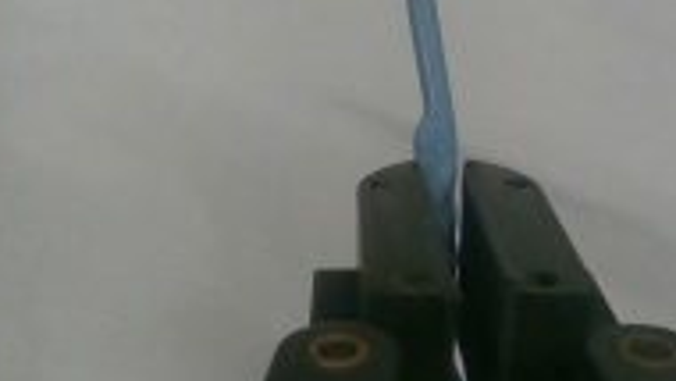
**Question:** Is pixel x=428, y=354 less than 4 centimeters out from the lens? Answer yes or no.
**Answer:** no

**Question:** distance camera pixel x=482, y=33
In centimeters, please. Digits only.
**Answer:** 18.8

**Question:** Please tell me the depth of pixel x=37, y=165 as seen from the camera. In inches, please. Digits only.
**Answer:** 7.4

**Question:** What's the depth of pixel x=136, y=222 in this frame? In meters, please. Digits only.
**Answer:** 0.178

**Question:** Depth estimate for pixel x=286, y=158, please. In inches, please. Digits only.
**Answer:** 7.1

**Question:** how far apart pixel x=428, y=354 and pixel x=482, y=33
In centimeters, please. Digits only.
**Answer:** 12.8

